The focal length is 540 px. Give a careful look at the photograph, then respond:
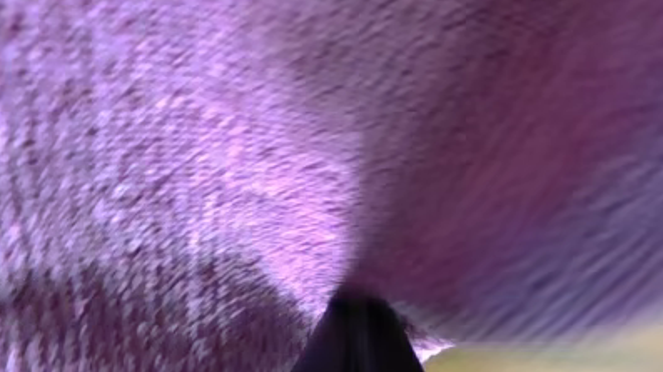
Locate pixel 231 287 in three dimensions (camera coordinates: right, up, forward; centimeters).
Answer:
(-1.7, -1.7, 9.6)

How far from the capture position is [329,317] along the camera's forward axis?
8.9cm

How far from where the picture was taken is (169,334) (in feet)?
0.326

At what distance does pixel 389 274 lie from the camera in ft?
0.317

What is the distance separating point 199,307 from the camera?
0.097 metres

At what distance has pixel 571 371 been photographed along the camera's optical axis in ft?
0.395

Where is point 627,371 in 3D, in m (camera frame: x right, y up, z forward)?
(0.065, -0.041, 0.119)

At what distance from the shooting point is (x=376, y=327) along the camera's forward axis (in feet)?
0.277

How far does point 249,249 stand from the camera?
9.2 centimetres

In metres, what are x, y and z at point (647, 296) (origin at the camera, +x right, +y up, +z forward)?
(0.060, -0.021, 0.101)

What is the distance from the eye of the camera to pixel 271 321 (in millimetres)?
101

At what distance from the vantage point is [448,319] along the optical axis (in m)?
0.105
